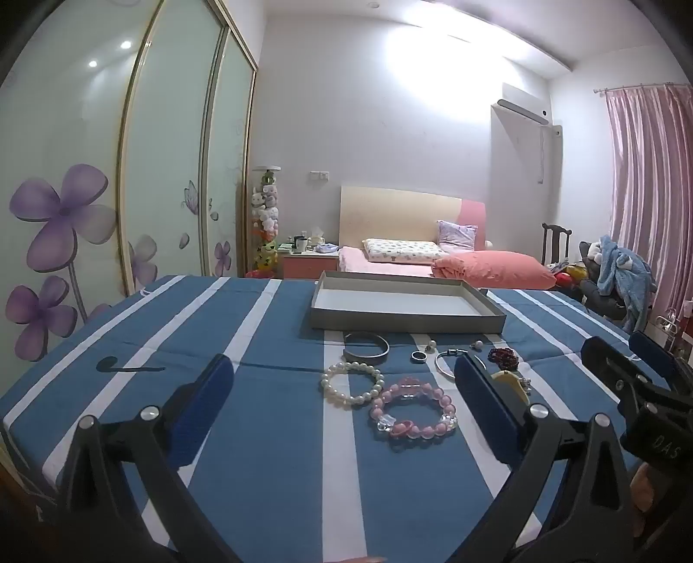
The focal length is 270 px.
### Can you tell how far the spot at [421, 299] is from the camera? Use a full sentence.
The z-distance from the camera to the spot at [421, 299] is 544 mm.

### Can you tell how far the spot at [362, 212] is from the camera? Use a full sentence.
The z-distance from the camera to the spot at [362, 212] is 2343 mm.

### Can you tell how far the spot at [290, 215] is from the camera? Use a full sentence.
The z-distance from the camera to the spot at [290, 215] is 2368 mm.

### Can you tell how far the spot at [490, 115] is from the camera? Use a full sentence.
The z-distance from the camera to the spot at [490, 115] is 2157 mm.

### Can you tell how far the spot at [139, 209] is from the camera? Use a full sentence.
The z-distance from the camera to the spot at [139, 209] is 843 mm.

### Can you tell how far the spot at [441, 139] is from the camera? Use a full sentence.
The z-distance from the camera to the spot at [441, 139] is 2237 mm.

